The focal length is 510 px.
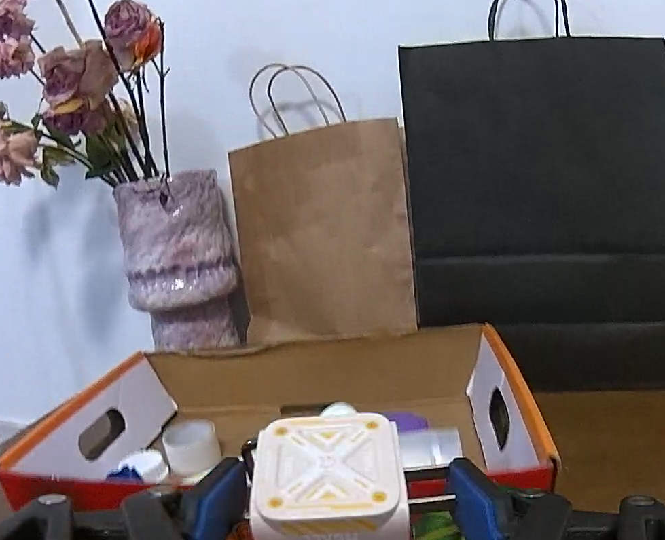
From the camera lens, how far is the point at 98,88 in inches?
17.33

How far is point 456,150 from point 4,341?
0.889m

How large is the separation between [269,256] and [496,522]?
19.27 inches

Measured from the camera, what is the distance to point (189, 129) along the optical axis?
24.60 inches

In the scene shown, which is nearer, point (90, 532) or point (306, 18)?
point (90, 532)

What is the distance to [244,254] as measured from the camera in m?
0.585

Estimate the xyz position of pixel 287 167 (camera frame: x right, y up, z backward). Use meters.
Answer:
(-0.048, 0.112, -0.540)

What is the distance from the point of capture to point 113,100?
1.707ft

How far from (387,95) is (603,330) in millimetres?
337

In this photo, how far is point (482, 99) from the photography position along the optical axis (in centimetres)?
41.6

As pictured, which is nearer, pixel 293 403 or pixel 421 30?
pixel 293 403

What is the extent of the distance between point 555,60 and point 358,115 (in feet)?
0.774

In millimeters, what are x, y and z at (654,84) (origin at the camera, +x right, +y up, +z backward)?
(274, 174, -355)

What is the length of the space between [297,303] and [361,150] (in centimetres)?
17.7

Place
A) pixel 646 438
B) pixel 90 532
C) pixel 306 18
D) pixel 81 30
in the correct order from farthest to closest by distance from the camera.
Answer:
pixel 81 30
pixel 306 18
pixel 646 438
pixel 90 532

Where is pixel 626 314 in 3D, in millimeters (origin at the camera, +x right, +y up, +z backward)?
(262, -31, -395)

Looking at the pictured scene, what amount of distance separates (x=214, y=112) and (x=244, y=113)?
0.137 ft

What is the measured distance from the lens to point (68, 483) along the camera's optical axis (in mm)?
236

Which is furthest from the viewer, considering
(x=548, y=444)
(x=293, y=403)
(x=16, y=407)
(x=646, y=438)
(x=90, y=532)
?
(x=16, y=407)

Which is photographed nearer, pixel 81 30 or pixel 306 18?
pixel 306 18

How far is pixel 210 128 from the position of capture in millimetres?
616

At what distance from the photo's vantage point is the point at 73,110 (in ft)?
1.409

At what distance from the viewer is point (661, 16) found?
1.391ft
